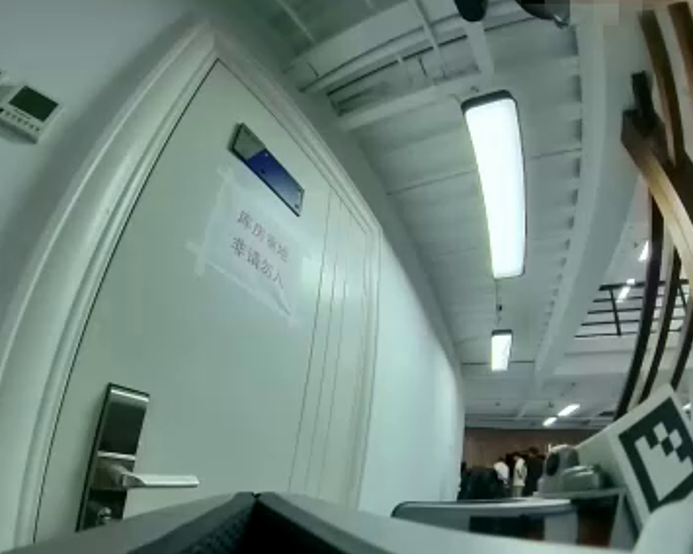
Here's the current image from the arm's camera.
### The spot at pixel (449,180) vs the lock plate @ (120,451): how much deeper into the scene is the first?
Looks like 136 cm.

### Relative to the camera, is the spot at pixel (416,445) nearer than the spot at pixel (487,369)?
Yes

### What is the distance between the camera and the spot at pixel (496,313)?
That's 265 cm.

### Looking at this photo, what's the depth of the spot at pixel (43,551)?
Looks like 2 cm.

### what is distance of the spot at pixel (490,151) to the camera
115 cm from the camera.

### Does the spot at pixel (377,344) sit beyond the 200 cm mark from the camera?
No

